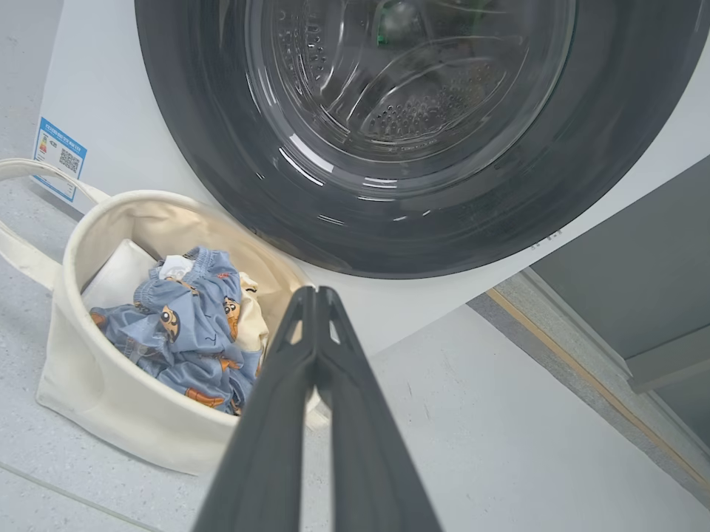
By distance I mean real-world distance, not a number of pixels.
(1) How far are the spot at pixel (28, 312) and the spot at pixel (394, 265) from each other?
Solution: 0.494 m
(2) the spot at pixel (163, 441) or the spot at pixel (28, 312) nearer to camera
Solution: the spot at pixel (163, 441)
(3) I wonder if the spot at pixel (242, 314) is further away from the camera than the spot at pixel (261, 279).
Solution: no
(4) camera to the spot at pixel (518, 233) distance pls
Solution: 0.433 m
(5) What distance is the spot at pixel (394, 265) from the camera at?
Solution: 0.481 m
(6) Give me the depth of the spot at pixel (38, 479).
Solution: 0.357 m
